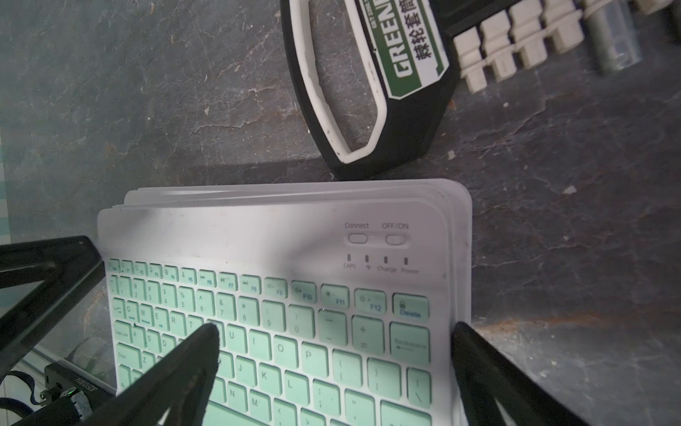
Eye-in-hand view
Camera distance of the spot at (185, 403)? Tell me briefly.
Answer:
From where the picture was taken, the spot at (185, 403) is about 8 centimeters away.
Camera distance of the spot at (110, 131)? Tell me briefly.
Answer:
From where the picture was taken, the spot at (110, 131) is about 36 centimeters away.
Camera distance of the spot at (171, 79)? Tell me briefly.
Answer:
From where the picture was taken, the spot at (171, 79) is about 28 centimeters away.
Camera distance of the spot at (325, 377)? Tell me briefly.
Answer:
From where the picture was taken, the spot at (325, 377) is about 11 centimeters away.
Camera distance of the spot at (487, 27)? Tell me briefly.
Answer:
From where the picture was taken, the spot at (487, 27) is about 12 centimeters away.
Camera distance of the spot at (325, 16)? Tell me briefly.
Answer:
From where the picture was taken, the spot at (325, 16) is about 17 centimeters away.
